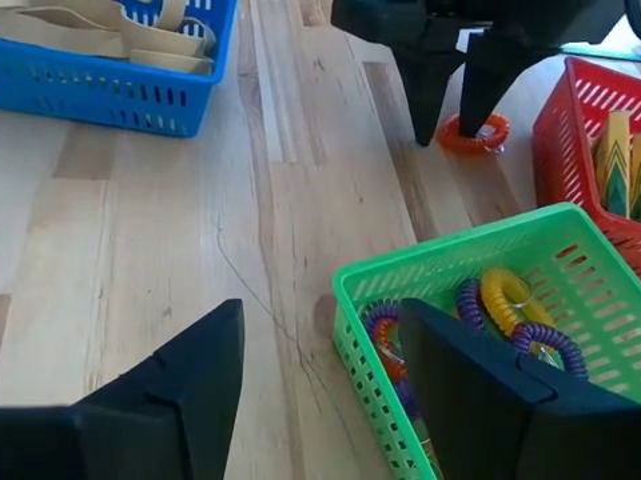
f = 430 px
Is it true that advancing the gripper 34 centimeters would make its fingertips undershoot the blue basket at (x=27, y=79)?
no
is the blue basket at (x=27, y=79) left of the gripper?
yes
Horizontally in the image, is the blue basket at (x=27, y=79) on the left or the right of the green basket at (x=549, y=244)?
left
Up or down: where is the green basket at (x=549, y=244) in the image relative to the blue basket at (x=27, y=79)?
down
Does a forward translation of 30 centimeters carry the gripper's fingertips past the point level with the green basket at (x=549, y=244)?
yes
